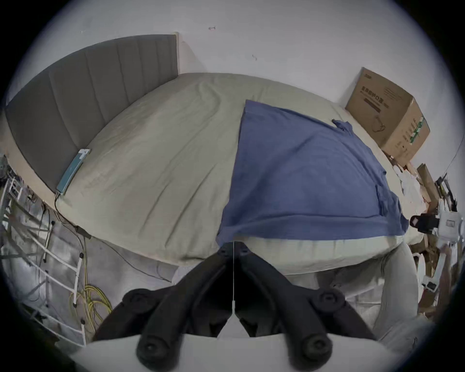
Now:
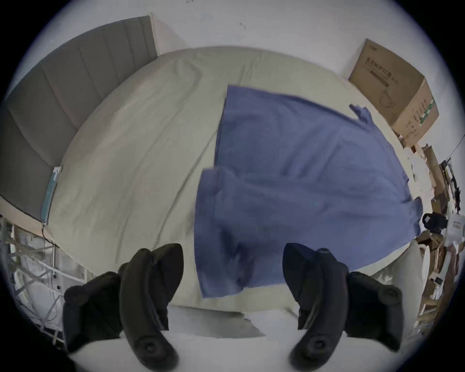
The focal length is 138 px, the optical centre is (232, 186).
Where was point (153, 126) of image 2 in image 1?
[186, 132]
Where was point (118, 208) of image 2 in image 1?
[156, 182]
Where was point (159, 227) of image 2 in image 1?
[191, 195]
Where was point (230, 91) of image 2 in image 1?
[242, 115]
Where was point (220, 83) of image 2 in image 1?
[235, 108]
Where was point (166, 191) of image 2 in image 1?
[197, 174]
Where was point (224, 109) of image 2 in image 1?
[238, 127]
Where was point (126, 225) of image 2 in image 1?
[161, 193]
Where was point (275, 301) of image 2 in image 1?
[274, 255]
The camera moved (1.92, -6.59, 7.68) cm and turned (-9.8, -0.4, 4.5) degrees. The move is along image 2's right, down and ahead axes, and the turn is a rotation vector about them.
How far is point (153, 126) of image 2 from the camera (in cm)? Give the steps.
Match in image 1: (186, 132)
Lens distortion: too large to triangulate
Depth ~ 21.3 cm
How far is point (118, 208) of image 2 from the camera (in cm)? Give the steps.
Match in image 1: (156, 182)
Lens distortion: too large to triangulate
Depth ~ 14.9 cm
